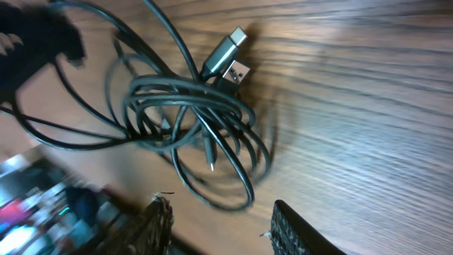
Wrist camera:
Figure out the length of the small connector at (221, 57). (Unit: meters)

0.039 meters

